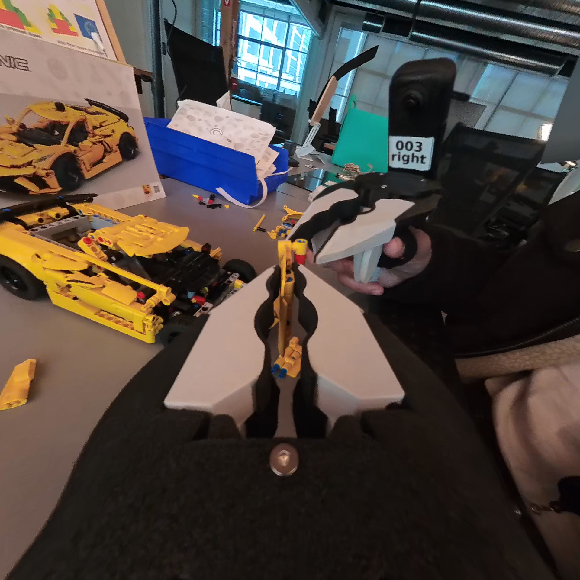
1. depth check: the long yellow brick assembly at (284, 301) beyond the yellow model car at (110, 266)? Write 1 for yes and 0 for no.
0
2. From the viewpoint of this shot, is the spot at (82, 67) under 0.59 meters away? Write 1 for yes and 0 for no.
1
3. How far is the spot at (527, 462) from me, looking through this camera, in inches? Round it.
roughly 9 inches
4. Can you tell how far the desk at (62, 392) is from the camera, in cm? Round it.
roughly 17 centimeters
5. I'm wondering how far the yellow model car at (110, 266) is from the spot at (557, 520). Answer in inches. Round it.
roughly 16 inches
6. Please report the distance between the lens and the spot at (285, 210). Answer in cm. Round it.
roughly 56 centimeters
